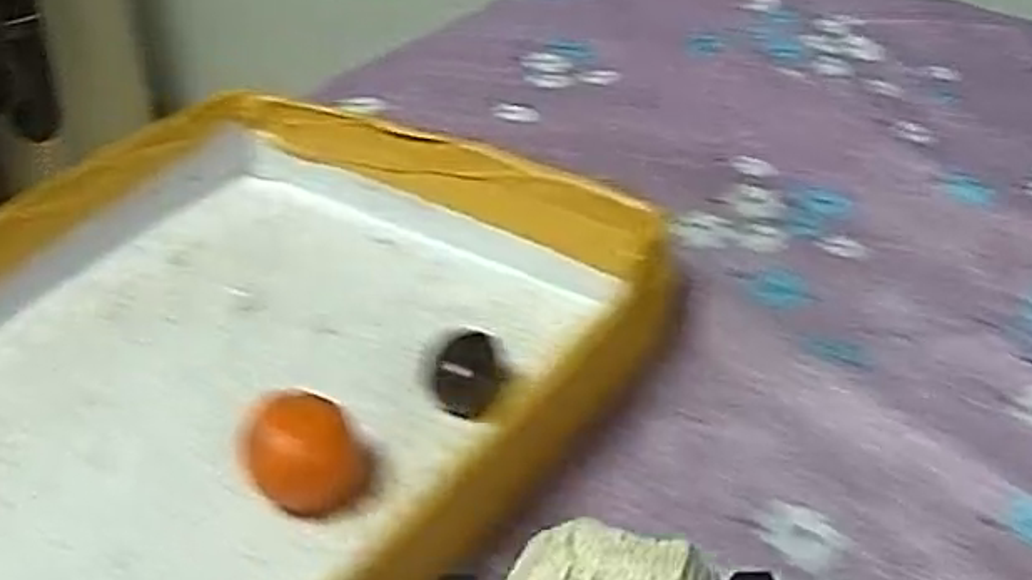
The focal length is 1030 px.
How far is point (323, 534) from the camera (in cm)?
27.7
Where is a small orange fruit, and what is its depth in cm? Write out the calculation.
Location: (306, 457)
Edge pixels: (266, 397), (337, 509)
Size in the image = sqrt((337 - 266)^2 + (509 - 397)^2) = 133 px
Physical size ≈ 3.7 cm
Distance from the camera = focal length * physical size / size in the image = 1030 * 3.7 / 133 = 28.7 cm
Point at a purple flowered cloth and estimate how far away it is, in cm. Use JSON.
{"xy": [992, 261], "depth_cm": 37.8}
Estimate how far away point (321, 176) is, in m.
0.417
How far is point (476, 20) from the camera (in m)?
0.616
